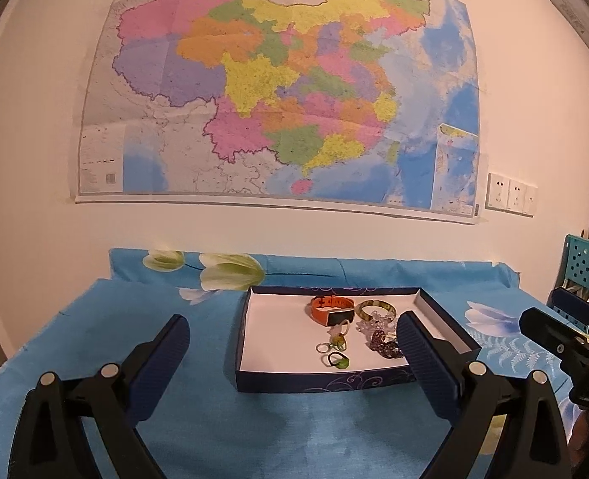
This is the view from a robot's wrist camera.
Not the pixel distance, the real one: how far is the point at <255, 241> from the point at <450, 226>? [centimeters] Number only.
42.3
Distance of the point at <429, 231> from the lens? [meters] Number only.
0.501
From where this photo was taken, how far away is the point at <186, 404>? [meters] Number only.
0.192
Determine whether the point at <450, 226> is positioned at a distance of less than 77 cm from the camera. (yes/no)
yes
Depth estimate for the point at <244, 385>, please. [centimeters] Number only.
21.8
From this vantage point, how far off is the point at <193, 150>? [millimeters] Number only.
422
